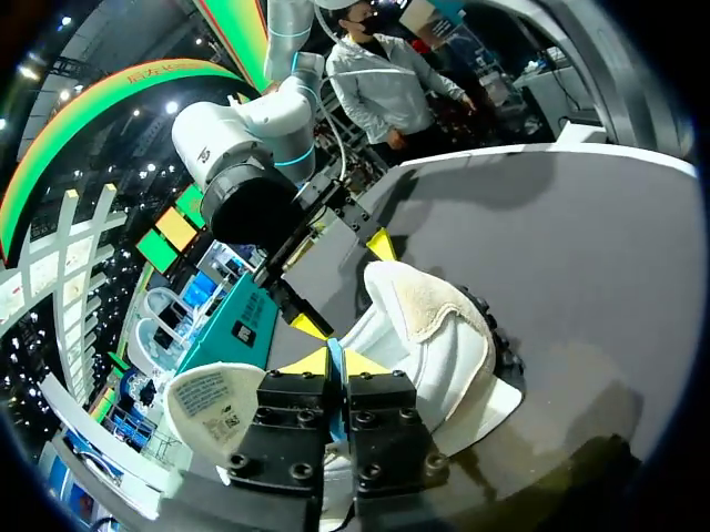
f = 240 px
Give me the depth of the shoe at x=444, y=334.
3.6 inches

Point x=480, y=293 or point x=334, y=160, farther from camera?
Point x=334, y=160

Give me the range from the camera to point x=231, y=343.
16.0 inches

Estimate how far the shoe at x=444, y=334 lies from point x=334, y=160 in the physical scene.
86.9 inches

